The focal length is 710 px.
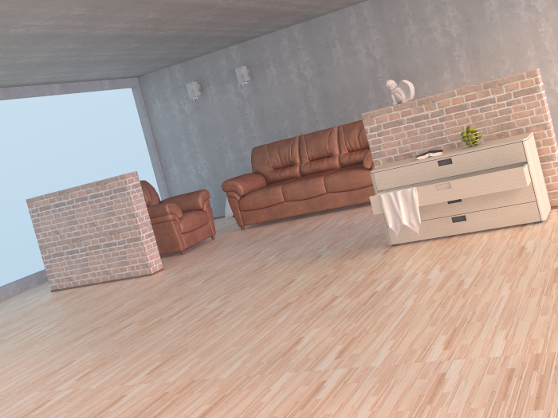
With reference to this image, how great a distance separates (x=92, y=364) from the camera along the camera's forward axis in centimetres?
437

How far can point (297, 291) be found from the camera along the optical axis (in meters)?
4.88

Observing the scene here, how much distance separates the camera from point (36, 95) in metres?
9.21

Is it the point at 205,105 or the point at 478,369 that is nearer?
the point at 478,369

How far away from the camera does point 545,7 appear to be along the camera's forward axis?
8393 millimetres

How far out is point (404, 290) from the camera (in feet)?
13.8

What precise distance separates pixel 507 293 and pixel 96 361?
247 centimetres

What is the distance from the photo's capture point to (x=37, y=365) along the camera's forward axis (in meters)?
4.71

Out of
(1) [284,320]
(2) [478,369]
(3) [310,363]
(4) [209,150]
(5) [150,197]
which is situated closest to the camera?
(2) [478,369]

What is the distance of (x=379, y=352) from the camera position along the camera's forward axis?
10.8ft

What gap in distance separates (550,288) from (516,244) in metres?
1.09

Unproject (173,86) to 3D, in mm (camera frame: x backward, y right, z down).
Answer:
(-10885, -1641, -1907)

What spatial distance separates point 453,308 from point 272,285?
1.88m

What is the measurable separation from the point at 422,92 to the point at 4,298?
5776 millimetres

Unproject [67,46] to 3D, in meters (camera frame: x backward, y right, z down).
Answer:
(-7.15, -2.17, -1.67)

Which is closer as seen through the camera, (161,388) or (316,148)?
(161,388)

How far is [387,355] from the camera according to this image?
3210 millimetres

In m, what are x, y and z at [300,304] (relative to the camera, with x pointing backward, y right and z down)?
(-4.50, 0.13, 0.60)

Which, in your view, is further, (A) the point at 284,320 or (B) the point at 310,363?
(A) the point at 284,320

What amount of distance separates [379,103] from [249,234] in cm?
273

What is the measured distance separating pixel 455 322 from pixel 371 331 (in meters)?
0.43

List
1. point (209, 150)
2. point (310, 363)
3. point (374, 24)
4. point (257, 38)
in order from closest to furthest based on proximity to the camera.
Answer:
point (310, 363)
point (374, 24)
point (257, 38)
point (209, 150)

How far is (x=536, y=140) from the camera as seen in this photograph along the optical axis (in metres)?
5.31
